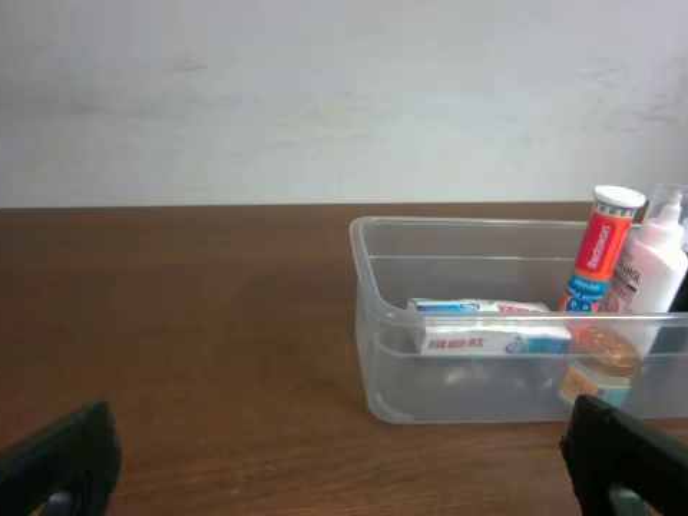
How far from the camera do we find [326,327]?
1.321ft

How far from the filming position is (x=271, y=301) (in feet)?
1.418

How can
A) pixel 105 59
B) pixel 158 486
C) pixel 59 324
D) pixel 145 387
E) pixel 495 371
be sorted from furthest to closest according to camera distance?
pixel 105 59
pixel 59 324
pixel 145 387
pixel 495 371
pixel 158 486

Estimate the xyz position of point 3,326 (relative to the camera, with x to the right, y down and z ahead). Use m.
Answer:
(-0.278, 0.056, 0.377)

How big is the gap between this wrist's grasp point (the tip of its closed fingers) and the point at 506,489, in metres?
0.234

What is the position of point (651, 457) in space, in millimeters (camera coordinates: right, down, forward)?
(47, 30, 69)

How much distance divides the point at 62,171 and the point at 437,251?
0.466 metres

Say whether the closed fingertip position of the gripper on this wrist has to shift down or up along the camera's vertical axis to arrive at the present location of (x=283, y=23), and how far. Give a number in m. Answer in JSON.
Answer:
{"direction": "up", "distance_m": 0.303}

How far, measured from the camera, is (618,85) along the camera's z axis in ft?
2.128

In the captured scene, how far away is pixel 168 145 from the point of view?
0.572 metres

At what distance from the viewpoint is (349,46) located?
557mm

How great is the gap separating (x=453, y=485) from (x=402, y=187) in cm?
44.7

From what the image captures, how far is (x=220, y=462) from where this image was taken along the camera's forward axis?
28.2 cm

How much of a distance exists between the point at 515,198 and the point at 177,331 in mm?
530

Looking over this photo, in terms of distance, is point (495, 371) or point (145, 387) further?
point (145, 387)

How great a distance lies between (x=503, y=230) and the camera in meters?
0.380

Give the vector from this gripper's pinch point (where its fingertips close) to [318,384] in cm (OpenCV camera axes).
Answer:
(-1.8, 6.0, 24.9)

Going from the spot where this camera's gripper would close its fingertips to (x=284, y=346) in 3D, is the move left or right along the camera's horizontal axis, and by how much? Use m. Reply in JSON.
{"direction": "left", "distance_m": 0.048}

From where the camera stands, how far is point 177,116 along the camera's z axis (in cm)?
55.8

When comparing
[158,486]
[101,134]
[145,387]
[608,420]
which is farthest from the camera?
[101,134]

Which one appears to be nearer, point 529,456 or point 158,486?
point 158,486

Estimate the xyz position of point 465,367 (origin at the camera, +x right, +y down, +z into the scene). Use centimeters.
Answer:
(7.5, 6.8, 28.7)

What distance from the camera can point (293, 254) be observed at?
1.681 feet

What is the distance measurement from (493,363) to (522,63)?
47.6cm

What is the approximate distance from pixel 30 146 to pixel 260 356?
0.406 m

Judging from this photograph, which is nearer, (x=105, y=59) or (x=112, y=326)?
(x=112, y=326)

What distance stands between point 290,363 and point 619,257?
0.275 meters
